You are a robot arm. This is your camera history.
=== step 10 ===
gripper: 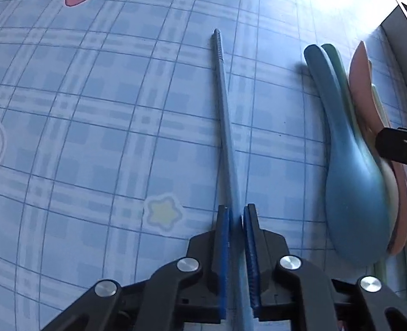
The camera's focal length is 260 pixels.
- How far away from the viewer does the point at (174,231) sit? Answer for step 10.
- 5.0 inches
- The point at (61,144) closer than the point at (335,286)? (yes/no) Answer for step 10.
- no
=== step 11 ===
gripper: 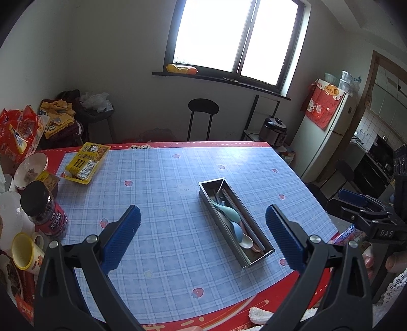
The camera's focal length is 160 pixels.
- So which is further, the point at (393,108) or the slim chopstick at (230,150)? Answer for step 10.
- the point at (393,108)
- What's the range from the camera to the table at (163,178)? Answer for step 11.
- 20.1 inches
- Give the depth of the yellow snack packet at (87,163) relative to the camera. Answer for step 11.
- 16.6 inches
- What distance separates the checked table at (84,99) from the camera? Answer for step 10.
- 5.4 inches
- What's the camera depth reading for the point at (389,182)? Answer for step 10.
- 4.9 inches
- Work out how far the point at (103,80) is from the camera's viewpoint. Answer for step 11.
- 35.7 inches
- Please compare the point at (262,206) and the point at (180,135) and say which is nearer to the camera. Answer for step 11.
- the point at (262,206)
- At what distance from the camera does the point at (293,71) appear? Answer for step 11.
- 54.6 inches
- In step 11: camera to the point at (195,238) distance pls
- 14.7 inches
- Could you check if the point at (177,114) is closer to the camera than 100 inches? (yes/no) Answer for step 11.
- yes
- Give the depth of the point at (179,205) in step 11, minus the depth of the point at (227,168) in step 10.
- 12.1 inches
